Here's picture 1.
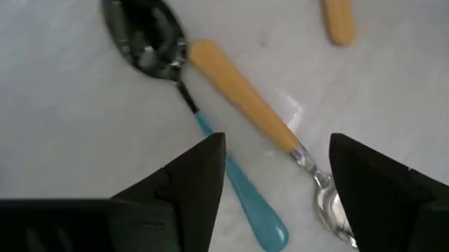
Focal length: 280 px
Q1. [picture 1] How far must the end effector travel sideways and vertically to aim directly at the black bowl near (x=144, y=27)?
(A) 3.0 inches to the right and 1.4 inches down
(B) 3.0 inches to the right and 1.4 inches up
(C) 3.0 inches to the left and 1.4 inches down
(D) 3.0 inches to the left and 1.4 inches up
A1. D

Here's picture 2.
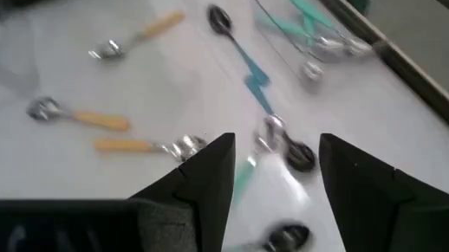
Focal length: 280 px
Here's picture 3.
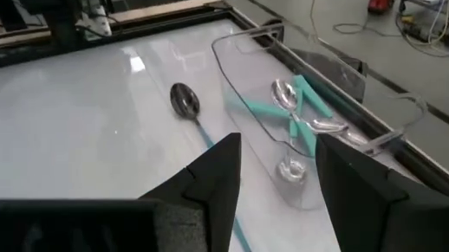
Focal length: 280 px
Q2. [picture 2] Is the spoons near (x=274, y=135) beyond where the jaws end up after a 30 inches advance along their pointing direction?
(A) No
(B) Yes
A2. A

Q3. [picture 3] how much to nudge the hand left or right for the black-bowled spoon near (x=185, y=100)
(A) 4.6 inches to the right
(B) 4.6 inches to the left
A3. B

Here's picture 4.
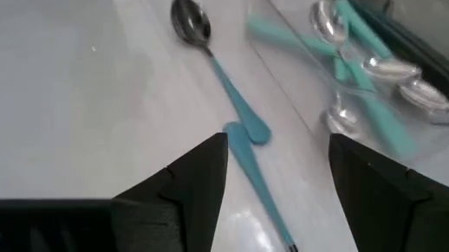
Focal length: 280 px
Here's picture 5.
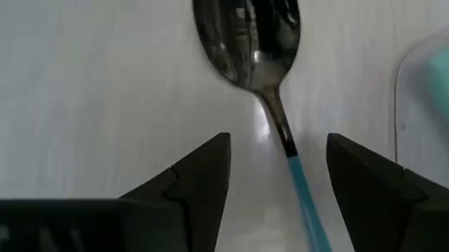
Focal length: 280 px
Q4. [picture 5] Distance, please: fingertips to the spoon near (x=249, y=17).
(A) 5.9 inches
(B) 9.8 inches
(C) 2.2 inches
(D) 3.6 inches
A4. C

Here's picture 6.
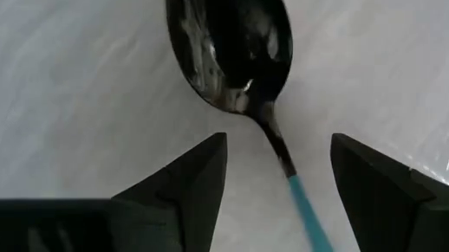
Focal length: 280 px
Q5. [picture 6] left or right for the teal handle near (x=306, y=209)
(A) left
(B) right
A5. B

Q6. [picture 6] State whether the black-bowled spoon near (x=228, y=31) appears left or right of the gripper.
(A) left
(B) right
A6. A

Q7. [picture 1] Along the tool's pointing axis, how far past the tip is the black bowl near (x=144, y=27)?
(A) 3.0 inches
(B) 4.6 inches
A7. A

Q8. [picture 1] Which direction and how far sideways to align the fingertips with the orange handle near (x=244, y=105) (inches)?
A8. 0.6 inches to the left

